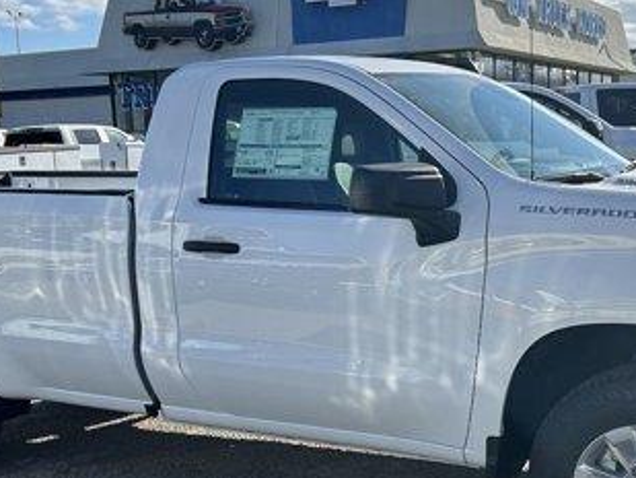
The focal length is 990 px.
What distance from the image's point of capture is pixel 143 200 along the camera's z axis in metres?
4.41

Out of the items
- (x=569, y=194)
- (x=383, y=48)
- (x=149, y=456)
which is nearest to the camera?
(x=569, y=194)

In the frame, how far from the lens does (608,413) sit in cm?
343

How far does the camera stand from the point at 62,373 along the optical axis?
4.80m

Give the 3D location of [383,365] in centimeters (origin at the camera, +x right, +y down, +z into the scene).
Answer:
(26, 50, 386)

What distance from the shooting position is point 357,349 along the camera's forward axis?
3.92m

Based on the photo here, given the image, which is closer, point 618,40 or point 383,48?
point 383,48

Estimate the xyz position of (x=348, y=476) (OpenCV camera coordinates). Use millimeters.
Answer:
(156, 1206, 4944)

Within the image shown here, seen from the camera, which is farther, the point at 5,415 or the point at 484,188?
the point at 5,415

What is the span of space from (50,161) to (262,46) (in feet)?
57.8

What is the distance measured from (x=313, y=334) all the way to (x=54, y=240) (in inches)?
55.5

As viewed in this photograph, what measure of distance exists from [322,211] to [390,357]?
0.65m

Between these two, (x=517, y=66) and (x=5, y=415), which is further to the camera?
(x=517, y=66)

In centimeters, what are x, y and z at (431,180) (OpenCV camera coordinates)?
(41, -21, 354)

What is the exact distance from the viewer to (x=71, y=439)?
19.2 feet

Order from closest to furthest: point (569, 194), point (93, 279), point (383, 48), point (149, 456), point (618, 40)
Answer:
1. point (569, 194)
2. point (93, 279)
3. point (149, 456)
4. point (383, 48)
5. point (618, 40)

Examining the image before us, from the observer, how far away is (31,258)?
4.76 m

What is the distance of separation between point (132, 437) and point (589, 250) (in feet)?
11.0

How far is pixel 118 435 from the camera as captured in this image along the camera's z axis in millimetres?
5881

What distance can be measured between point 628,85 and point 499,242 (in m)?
11.7

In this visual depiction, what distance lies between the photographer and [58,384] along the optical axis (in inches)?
191

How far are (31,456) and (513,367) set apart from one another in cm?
314

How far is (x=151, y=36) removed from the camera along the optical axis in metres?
31.8
